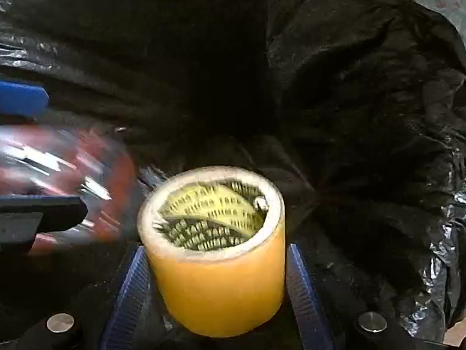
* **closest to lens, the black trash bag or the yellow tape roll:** The yellow tape roll
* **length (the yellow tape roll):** 0.057m
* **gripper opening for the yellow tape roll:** 0.040m
